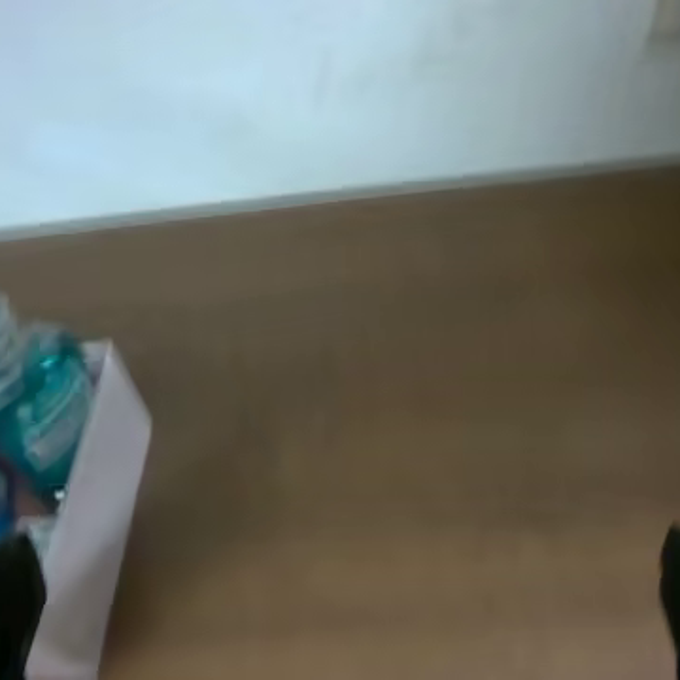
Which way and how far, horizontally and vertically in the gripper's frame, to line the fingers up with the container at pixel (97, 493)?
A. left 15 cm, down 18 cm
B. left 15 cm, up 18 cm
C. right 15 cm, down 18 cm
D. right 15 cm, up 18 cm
A

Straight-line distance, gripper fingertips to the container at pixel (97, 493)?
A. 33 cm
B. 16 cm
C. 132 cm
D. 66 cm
A

